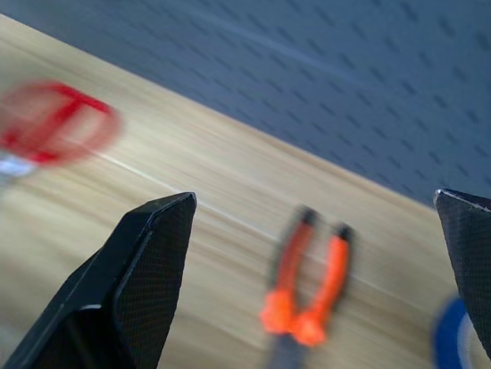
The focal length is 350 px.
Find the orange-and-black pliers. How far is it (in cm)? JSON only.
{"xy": [300, 331], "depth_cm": 24.2}
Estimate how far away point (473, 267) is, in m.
0.08
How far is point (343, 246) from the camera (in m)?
0.29
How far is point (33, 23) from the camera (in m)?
0.36
